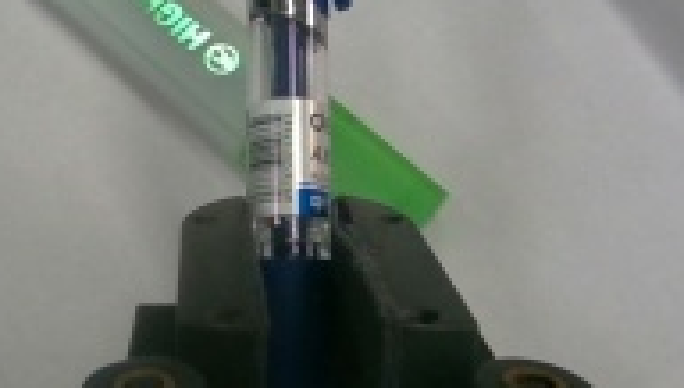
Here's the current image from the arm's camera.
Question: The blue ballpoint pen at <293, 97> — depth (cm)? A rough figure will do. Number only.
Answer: 9

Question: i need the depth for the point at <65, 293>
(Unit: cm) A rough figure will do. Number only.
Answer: 16

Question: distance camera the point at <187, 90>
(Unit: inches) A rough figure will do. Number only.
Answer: 7

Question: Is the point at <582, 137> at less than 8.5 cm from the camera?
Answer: no

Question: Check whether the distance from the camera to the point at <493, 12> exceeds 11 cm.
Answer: yes

